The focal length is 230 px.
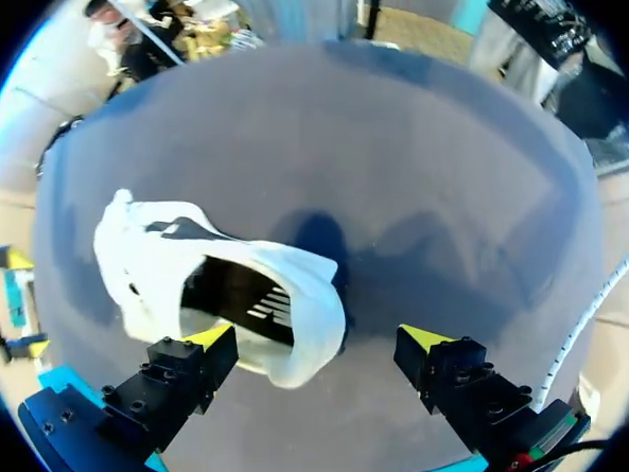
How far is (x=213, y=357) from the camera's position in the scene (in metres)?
0.077

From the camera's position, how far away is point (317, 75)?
22.0cm

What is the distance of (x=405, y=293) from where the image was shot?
19.9 cm

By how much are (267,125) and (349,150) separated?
0.092 m

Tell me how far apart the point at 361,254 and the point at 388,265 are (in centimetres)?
2.9

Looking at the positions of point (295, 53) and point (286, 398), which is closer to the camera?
point (286, 398)

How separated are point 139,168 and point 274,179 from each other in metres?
0.205

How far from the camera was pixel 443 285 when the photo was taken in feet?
0.646

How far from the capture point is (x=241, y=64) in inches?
8.99

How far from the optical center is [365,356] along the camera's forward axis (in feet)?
0.646

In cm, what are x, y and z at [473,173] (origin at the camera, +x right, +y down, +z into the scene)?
(18.1, -7.4, 20.3)

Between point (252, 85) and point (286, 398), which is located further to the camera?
point (252, 85)

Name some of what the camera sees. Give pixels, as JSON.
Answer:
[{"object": "sneaker", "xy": [192, 272]}]

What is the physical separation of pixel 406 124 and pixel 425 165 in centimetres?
5.2

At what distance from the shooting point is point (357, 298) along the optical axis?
0.663ft

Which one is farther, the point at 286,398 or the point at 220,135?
the point at 220,135

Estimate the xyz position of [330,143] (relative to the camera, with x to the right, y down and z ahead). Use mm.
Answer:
(16, -93, 213)

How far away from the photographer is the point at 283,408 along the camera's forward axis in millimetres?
197
